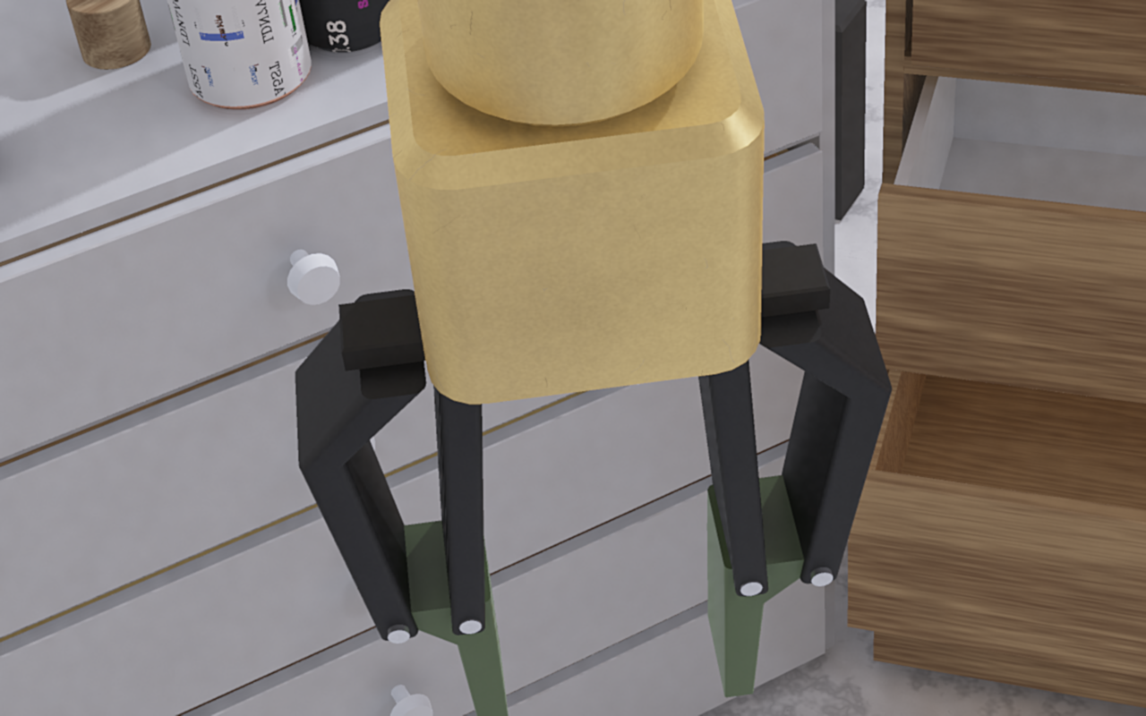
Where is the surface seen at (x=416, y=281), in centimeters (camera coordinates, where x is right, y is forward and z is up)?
(-2.6, 33.1, 1.3)

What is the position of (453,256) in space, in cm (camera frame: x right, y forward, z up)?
(-1.9, 32.0, 1.6)

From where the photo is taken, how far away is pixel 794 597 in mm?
1452

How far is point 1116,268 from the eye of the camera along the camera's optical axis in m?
1.174

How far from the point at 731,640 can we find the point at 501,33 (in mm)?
182

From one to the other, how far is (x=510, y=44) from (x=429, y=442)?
89.2cm

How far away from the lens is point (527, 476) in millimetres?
1241

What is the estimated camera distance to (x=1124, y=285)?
1.181 m

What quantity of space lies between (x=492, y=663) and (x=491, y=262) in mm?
136

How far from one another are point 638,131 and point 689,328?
42 mm

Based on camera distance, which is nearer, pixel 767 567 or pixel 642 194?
pixel 642 194

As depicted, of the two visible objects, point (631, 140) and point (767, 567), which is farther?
point (767, 567)

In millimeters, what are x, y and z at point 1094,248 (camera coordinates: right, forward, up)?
(306, 1169, 64)

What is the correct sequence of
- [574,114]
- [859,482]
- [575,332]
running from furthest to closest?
[859,482] > [575,332] > [574,114]

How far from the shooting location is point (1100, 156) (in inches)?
56.08

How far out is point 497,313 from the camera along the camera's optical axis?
0.331 metres

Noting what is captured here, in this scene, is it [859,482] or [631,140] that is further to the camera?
[859,482]

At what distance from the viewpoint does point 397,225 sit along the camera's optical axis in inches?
42.39

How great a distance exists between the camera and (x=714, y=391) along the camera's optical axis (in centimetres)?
37.1

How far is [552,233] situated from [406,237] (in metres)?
0.025

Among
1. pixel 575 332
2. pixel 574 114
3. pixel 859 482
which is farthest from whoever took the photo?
pixel 859 482

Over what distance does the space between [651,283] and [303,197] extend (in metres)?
0.726

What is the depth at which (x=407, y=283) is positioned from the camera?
1.104 metres
